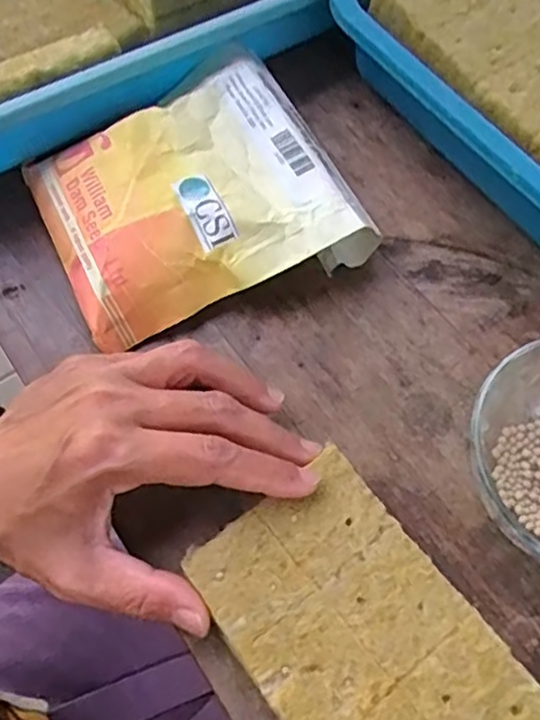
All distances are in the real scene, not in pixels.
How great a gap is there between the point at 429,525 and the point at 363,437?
0.04m

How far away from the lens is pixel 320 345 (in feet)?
0.99

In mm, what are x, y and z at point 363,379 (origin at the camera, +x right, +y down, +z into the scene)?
(42, 9, 295)

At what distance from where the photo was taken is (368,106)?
36.9 centimetres

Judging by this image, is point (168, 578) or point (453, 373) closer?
point (168, 578)

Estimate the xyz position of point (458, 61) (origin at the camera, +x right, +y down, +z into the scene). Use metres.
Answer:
(0.085, -0.135, 0.306)

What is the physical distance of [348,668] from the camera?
219 millimetres

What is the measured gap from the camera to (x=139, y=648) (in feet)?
1.56

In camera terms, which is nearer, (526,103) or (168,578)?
(168,578)

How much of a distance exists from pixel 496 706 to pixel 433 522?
0.07m

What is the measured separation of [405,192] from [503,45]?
0.252 ft

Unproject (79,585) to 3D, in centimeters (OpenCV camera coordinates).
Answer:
(-7.0, 8.2, 23.4)

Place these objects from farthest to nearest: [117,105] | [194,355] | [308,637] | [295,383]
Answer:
[117,105], [295,383], [194,355], [308,637]

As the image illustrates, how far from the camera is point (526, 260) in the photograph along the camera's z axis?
327mm

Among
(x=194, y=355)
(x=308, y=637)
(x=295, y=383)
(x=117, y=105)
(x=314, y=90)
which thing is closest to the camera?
(x=308, y=637)

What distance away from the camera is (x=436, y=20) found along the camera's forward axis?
12.28 inches

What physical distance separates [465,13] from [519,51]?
0.03 m

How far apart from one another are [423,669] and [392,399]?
11.3cm

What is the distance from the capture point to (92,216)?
0.982 ft

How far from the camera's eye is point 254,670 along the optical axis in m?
0.22

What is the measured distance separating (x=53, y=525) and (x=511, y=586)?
0.579ft

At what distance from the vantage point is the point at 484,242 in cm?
33.1

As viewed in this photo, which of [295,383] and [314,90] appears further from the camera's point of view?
[314,90]
